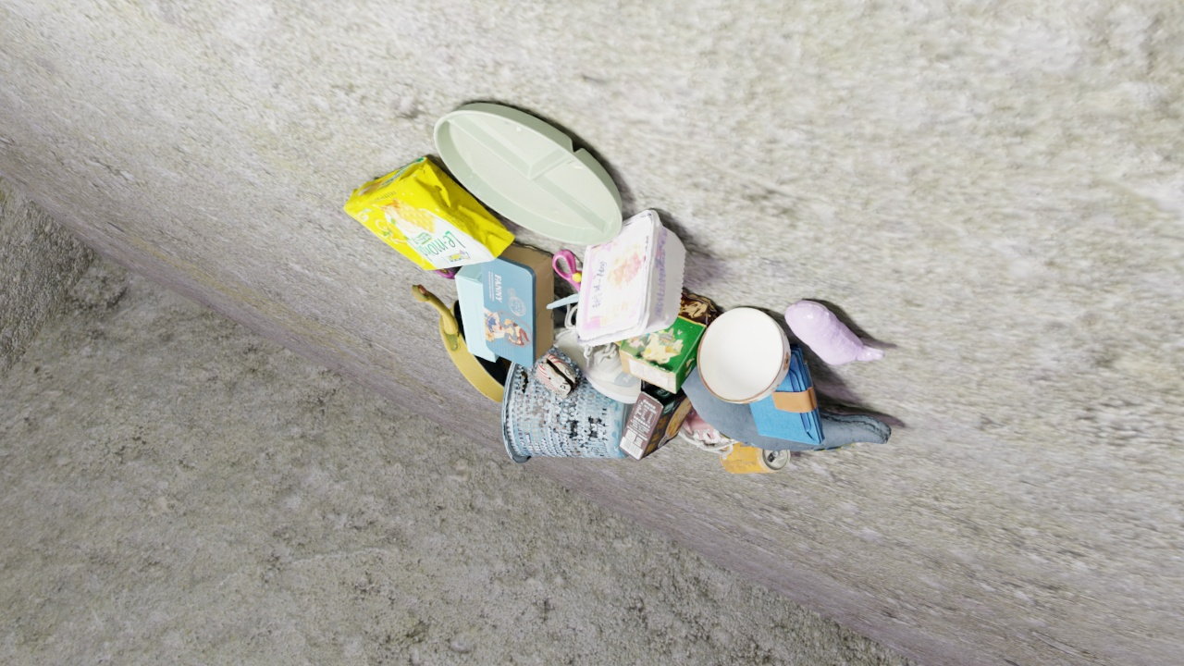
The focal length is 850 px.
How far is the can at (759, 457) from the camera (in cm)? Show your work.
Edges: (721, 455), (785, 465)
True span ≈ 11.2 cm
Apparent span = √((785 - 721)² + (465 - 455)²) = 65 px
Depth = focal length · true span / apparent span = 850 · 11.2 / 65 = 146.5 cm
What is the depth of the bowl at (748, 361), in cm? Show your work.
Edges: (743, 307), (743, 403)
True span ≈ 11.6 cm
Apparent span = 403 - 307 = 96 px
Depth = focal length · true span / apparent span = 850 · 11.6 / 96 = 102.7 cm
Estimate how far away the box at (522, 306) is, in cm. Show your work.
Edges: (518, 244), (524, 366)
True span ≈ 17.0 cm
Apparent span = √((524 - 518)² + (366 - 244)²) = 122 px
Depth = focal length · true span / apparent span = 850 · 17.0 / 122 = 118.4 cm
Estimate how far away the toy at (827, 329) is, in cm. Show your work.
Edges: (794, 302), (869, 361)
True span ≈ 10.4 cm
Apparent span = √((869 - 794)² + (361 - 302)²) = 95 px
Depth = focal length · true span / apparent span = 850 · 10.4 / 95 = 93.1 cm
